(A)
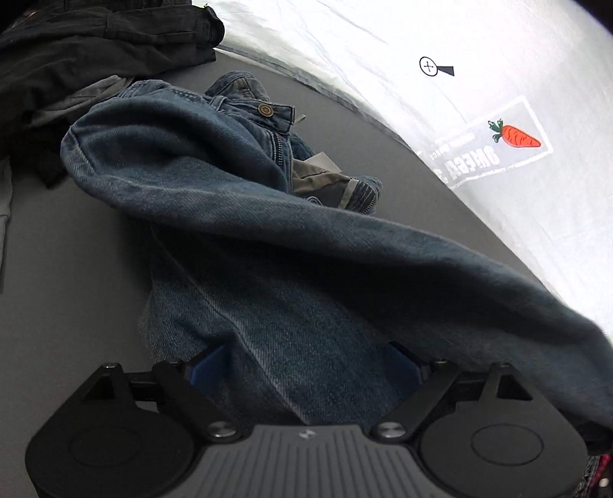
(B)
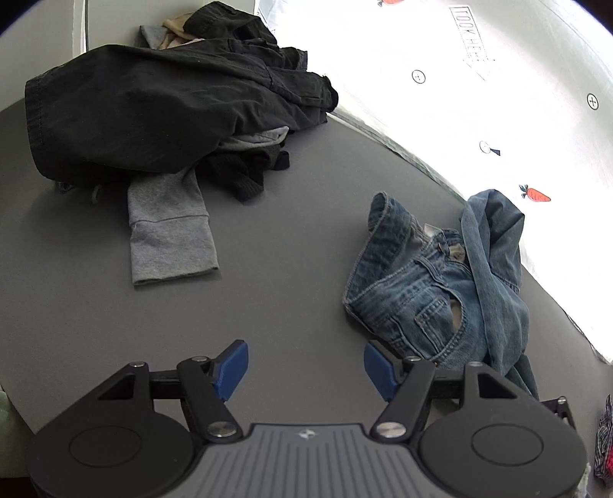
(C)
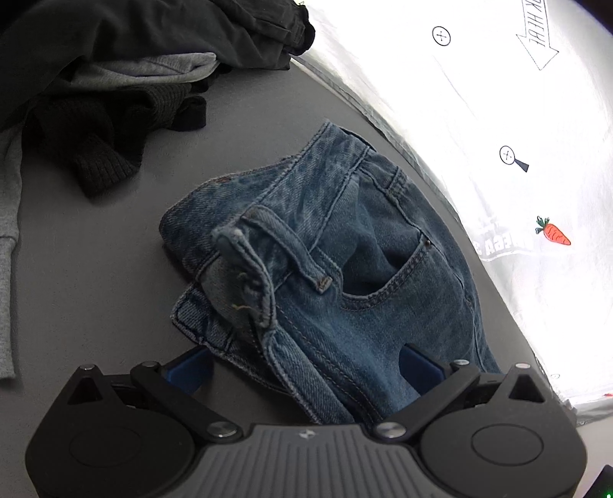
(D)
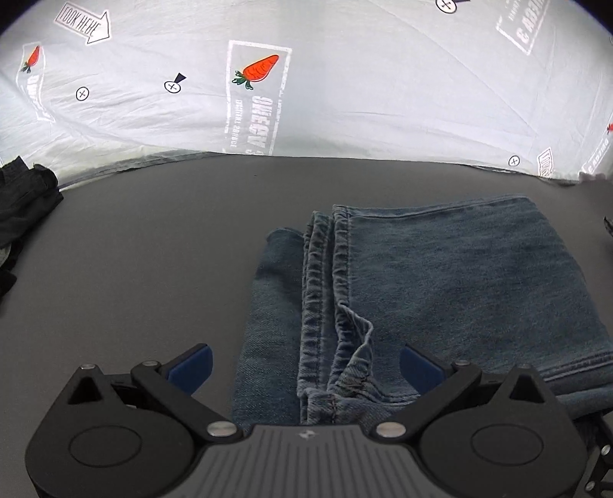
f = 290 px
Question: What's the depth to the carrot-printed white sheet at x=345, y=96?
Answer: About 34.6 cm.

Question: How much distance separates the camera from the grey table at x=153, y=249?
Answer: About 31.7 cm.

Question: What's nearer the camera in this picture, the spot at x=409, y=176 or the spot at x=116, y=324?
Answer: The spot at x=116, y=324.

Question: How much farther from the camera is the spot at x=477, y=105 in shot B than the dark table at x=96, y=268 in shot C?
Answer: 26.8 cm.

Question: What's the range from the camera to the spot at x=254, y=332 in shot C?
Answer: About 13.0 cm.

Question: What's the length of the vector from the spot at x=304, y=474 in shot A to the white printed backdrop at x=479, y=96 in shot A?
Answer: About 41.4 cm.

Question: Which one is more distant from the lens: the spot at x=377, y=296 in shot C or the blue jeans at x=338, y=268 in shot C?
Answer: The spot at x=377, y=296 in shot C.

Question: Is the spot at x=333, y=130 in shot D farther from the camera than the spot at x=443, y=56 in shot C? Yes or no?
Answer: Yes.

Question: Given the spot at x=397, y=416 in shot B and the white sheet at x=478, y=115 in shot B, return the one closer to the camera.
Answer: The spot at x=397, y=416 in shot B.

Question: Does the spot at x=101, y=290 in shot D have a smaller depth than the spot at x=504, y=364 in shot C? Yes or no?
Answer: Yes.

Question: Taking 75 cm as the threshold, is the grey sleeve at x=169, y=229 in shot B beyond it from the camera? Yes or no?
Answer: No.

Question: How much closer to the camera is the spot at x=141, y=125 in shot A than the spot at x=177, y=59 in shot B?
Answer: 13.1 cm.

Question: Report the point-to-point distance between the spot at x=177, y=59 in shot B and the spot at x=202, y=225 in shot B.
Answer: About 23.3 cm.

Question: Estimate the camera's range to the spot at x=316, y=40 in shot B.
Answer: About 48.7 cm.

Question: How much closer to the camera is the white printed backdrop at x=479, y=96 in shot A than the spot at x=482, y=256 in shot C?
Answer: 19.1 cm.

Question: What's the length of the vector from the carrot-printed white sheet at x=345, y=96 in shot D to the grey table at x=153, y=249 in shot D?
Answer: About 33.1 cm.

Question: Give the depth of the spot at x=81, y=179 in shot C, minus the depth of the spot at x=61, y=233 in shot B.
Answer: -12.8 cm.

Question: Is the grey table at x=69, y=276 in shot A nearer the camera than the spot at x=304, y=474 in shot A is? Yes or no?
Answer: No.

